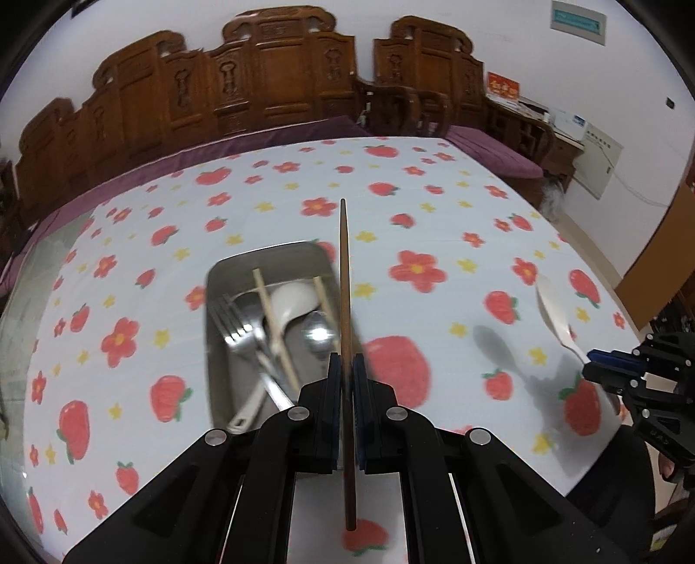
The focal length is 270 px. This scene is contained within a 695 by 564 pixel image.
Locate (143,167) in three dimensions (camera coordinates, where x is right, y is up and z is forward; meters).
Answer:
(-0.900, 0.566, 0.825)

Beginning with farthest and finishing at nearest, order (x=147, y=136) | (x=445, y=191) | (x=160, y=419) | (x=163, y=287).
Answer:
(x=147, y=136) → (x=445, y=191) → (x=163, y=287) → (x=160, y=419)

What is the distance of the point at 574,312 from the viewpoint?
0.286m

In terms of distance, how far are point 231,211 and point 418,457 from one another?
428 mm

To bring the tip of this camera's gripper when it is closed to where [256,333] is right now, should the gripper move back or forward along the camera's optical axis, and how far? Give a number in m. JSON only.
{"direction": "forward", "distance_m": 0.098}

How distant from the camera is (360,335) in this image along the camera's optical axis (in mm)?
261

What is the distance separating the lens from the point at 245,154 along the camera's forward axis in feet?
1.780

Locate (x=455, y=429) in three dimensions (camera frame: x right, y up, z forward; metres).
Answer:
(0.097, -0.119, 0.202)

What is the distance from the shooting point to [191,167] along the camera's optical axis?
514 millimetres

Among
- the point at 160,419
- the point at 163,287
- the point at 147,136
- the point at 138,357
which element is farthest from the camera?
the point at 147,136

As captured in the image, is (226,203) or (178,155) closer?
(226,203)

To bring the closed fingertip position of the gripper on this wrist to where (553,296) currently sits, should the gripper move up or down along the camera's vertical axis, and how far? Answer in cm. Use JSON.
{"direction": "up", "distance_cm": 3.3}

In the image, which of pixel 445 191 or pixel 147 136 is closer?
pixel 445 191

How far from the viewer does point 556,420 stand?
19.6 centimetres

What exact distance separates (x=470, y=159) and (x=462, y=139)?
515 mm

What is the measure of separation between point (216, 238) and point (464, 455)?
1.256ft

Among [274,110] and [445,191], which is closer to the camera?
[445,191]

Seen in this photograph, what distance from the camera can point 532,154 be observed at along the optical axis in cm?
96.8

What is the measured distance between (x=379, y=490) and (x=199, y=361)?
8.10 inches

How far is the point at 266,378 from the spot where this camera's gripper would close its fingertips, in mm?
111

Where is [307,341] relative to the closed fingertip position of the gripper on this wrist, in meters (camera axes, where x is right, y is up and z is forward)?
(-0.036, -0.008, 0.112)

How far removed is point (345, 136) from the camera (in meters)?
0.918

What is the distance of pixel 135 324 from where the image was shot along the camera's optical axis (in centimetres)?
25.2

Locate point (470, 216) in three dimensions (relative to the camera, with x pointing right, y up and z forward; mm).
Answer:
(209, 133, 404)

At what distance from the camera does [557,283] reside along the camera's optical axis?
320mm

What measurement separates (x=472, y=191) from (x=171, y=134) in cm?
124.3

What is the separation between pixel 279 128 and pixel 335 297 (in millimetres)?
1053
